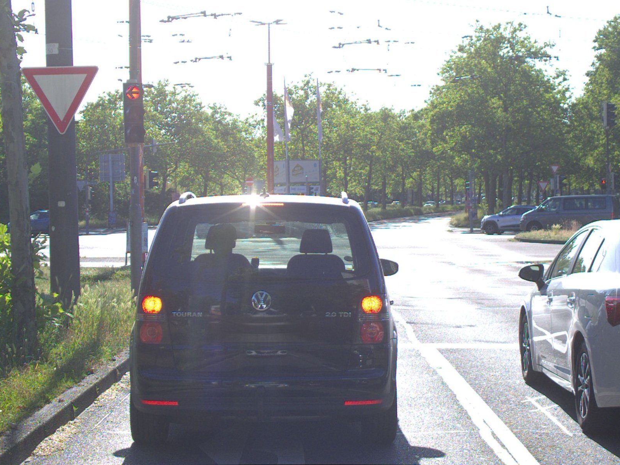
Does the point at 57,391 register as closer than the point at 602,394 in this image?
No

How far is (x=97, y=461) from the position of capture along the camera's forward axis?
8096 millimetres

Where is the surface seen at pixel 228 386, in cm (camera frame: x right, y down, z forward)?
(-49, 92, 797)

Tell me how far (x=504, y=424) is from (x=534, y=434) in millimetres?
428

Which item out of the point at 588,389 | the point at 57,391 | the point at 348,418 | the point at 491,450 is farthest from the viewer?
the point at 57,391

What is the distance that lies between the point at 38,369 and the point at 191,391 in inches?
141

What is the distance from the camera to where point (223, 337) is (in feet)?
26.1

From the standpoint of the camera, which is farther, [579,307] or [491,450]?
[579,307]

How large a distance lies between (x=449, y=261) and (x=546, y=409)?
1172 inches

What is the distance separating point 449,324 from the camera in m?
18.1

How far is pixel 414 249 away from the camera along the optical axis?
46.7 meters

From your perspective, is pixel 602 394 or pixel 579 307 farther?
pixel 579 307

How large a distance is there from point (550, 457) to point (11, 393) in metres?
3.91

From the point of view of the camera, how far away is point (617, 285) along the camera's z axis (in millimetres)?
8716

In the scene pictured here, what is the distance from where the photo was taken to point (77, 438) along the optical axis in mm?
8826

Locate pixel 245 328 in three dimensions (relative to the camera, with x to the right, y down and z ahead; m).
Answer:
(-0.40, 0.58, 8.07)

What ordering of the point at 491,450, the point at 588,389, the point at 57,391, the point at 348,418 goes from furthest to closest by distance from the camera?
1. the point at 57,391
2. the point at 588,389
3. the point at 491,450
4. the point at 348,418

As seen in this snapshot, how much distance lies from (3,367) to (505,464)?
4.42 meters

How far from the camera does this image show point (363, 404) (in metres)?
7.96

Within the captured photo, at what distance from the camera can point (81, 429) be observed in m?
9.27

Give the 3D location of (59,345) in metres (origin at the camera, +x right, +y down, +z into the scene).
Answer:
(-2.29, 1.03, 12.14)

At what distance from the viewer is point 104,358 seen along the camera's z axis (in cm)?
1220

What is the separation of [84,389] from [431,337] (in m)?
6.55
